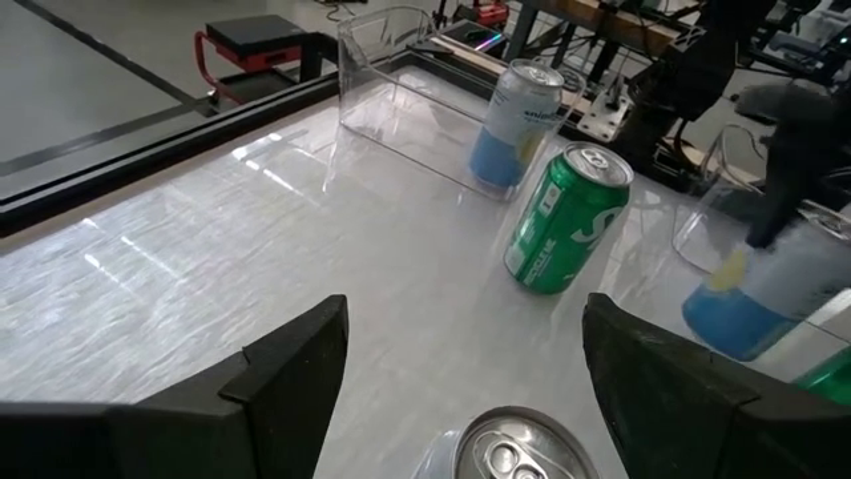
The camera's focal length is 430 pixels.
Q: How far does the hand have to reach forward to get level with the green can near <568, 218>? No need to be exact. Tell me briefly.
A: 214 millimeters along the approach axis.
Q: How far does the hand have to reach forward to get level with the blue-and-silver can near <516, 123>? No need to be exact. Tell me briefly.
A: 339 millimeters along the approach axis.
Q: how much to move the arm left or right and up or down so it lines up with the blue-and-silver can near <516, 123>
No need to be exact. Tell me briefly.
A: Approximately 74 millimeters right and 23 millimeters up.
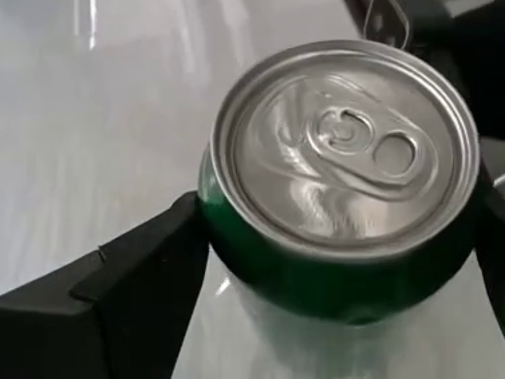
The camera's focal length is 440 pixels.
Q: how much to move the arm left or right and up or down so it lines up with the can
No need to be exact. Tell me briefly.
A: Approximately 3 millimeters left and 20 millimeters up.
